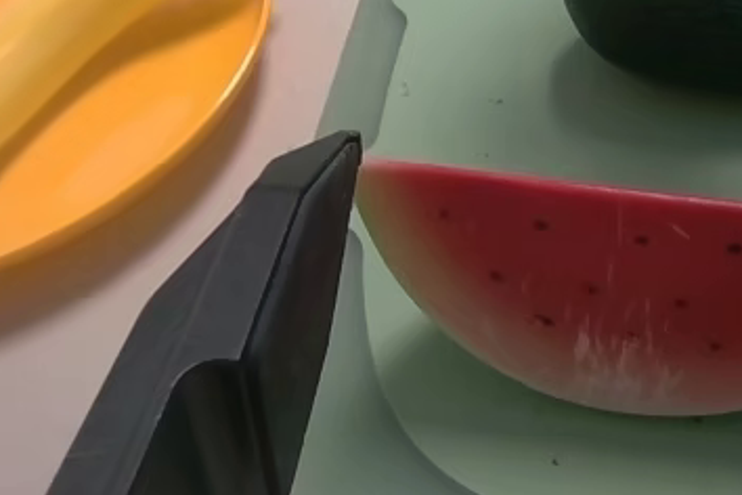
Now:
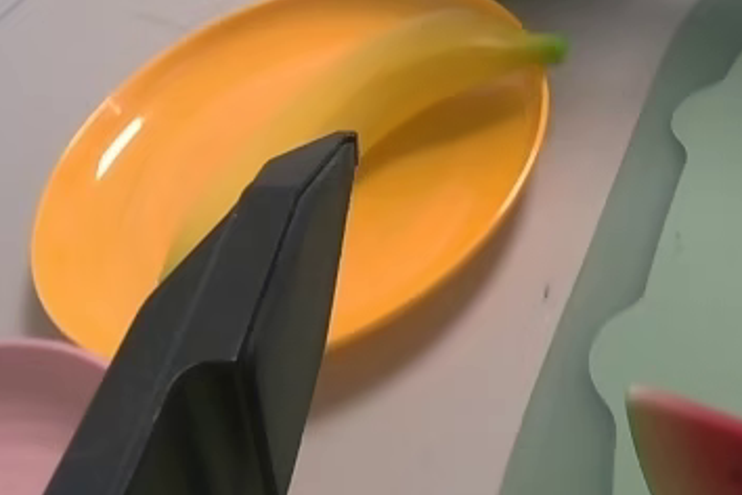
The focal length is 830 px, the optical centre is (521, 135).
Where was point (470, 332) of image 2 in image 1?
[218, 197]
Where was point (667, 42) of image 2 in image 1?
out of view
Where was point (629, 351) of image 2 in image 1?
hidden
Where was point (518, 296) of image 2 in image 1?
[262, 159]
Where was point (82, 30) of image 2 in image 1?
out of view
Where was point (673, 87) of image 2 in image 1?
out of view
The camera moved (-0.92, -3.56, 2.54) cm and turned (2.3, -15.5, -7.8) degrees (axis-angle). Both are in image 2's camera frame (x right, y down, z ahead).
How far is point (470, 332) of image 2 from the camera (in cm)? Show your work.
Match in image 1: (218, 197)
Lens distortion: small
Without the rotation = (218, 197) rotated by (-2.3, 15.5, 7.8) degrees = (446, 201)
Shift in y = 201 - 332 = -131 px
Pixels from centre = 201 - 135 = 66 px
Depth = (focal length × move down - pixels from centre × move ahead) / shift = (830 × (-3.56) - 66 × 2.54) / (-131) = (-2954.8 - 167.64) / (-131) = -3122.44 / (-131) = 23.8 cm
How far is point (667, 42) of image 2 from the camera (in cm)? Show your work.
Match in image 1: out of view, so can't triangulate
Depth by eye ≈ 32.0 cm
